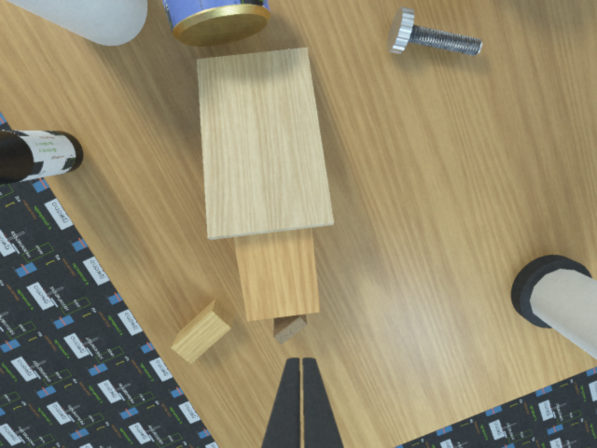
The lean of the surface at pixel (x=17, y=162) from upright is 18 degrees.
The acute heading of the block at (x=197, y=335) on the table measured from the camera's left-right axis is 43 degrees.
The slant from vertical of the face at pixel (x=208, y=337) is 90 degrees.
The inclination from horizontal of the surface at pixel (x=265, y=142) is 29 degrees.
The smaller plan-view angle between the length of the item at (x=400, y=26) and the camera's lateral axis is 10 degrees.
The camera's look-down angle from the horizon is 75 degrees.
